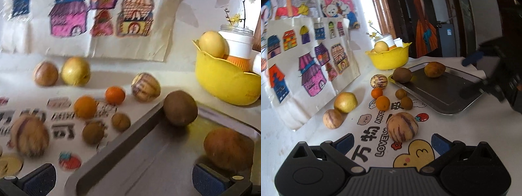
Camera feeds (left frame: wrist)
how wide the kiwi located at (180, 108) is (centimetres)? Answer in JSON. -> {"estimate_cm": 5.4}
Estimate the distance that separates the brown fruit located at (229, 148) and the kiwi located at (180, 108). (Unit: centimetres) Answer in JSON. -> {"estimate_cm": 10.2}
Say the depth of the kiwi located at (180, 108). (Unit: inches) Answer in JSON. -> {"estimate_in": 12.3}
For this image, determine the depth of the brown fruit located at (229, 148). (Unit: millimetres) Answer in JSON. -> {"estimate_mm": 239}
